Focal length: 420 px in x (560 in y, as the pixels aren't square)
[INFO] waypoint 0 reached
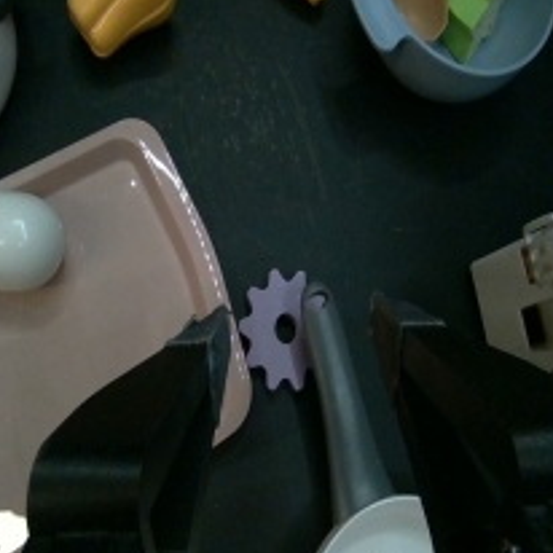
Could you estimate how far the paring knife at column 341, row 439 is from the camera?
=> 9in.
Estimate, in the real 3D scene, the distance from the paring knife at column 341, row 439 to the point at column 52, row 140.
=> 8in.
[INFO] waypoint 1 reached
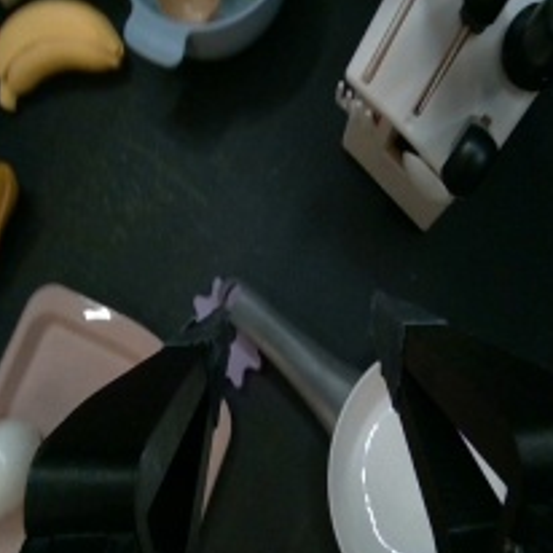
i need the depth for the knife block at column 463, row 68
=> 7in.
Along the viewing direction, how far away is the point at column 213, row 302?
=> 11in.
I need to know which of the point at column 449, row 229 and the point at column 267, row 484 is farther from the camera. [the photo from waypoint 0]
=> The point at column 449, row 229.
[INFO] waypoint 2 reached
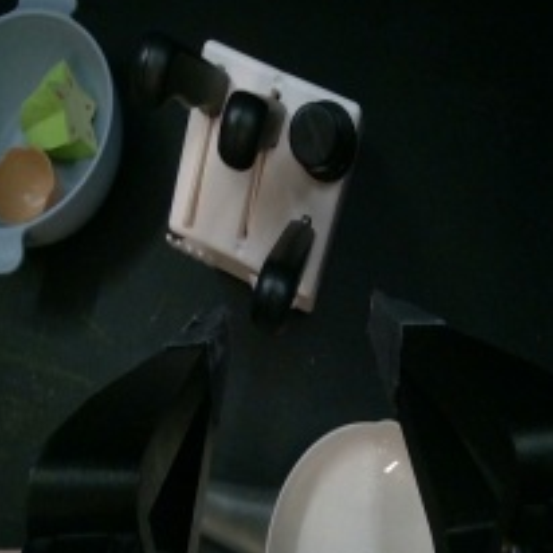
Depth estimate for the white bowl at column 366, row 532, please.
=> 10in.
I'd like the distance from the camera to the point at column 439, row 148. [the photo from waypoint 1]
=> 7in.
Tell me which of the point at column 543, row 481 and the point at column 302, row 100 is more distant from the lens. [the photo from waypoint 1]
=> The point at column 302, row 100.
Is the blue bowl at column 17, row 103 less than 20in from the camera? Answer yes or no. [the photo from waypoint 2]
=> Yes.
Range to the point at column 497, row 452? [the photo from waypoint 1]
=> 3in.
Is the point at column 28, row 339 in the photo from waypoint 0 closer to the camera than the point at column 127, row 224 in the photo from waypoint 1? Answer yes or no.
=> Yes.
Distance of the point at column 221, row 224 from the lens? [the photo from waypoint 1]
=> 12in.
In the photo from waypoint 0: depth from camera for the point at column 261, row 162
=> 11in.
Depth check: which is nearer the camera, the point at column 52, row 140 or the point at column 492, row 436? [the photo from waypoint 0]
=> The point at column 492, row 436.
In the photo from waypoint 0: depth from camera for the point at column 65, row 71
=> 10in.
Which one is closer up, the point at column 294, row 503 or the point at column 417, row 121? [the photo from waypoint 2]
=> The point at column 294, row 503.
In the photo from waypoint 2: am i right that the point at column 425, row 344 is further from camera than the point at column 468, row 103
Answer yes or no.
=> No.
